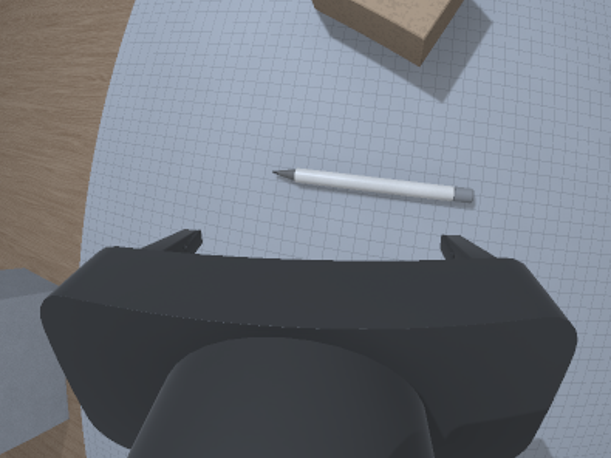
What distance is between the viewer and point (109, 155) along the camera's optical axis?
0.264m

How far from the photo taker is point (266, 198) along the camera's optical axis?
236mm

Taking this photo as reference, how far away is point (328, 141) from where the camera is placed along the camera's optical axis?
0.226 meters

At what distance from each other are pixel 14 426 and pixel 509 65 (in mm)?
1528

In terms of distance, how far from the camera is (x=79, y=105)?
3.684 feet

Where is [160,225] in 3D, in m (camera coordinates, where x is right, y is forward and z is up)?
(-0.100, 0.254, 0.000)

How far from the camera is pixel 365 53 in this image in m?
0.218

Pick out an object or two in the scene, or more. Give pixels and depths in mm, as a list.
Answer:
- pen (379, 184): 212 mm

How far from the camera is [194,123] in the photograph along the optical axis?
0.807ft

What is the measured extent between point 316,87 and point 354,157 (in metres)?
0.050

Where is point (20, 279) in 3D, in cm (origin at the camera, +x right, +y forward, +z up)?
(-98.2, 109.1, -21.6)

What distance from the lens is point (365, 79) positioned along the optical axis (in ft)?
0.719

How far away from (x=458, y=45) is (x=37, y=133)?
1.484 metres

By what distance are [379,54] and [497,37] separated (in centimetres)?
7.8

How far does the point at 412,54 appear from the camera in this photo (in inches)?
7.88
